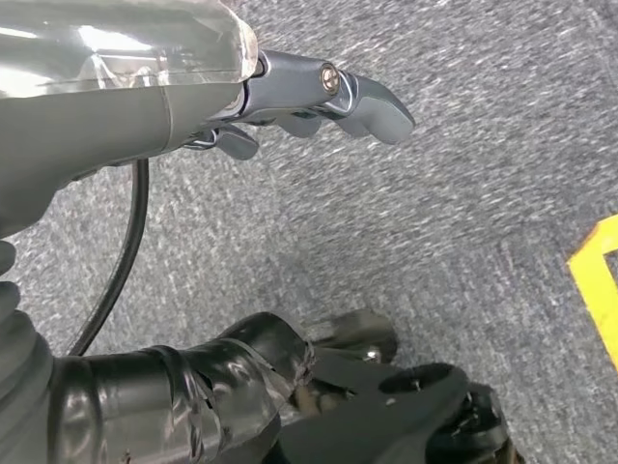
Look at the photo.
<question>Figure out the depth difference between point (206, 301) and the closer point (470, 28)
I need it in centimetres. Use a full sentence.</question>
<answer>The range offset of point (206, 301) beyond point (470, 28) is 5.2 cm.</answer>
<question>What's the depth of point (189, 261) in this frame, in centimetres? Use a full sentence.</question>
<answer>Looking through the camera, point (189, 261) is about 31.8 cm away.</answer>
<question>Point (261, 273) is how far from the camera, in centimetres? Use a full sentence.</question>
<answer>The estimated depth of point (261, 273) from the camera is 30.8 cm.</answer>
